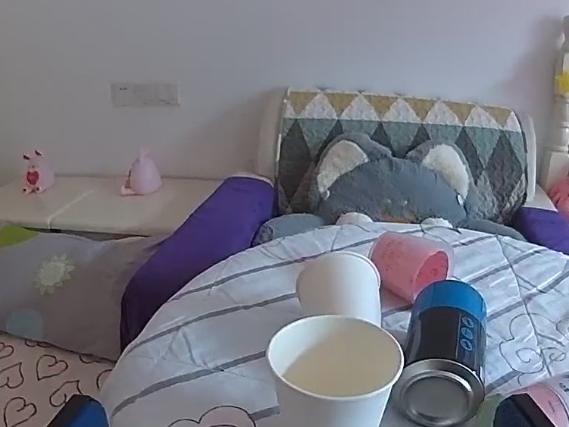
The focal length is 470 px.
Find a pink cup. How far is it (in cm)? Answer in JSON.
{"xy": [411, 262], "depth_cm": 42.1}
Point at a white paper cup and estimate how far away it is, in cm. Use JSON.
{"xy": [335, 368], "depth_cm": 27.3}
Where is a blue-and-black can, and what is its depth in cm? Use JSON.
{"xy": [440, 388], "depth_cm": 28.5}
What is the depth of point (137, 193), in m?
1.37
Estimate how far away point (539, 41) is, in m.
1.09
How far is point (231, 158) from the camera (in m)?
1.43
